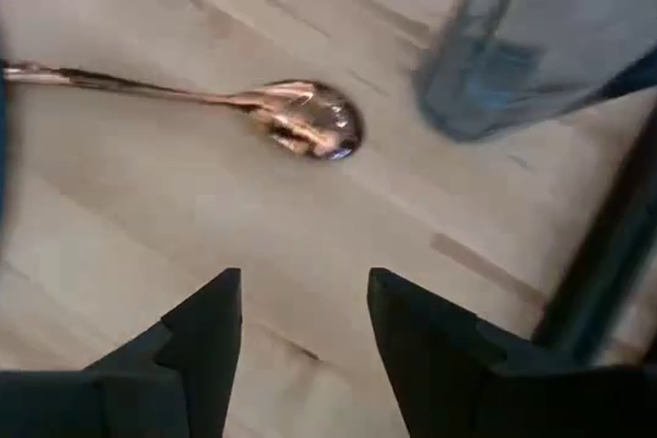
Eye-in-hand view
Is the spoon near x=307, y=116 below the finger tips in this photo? no
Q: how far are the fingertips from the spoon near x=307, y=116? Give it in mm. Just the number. 129
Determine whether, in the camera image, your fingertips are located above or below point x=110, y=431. above
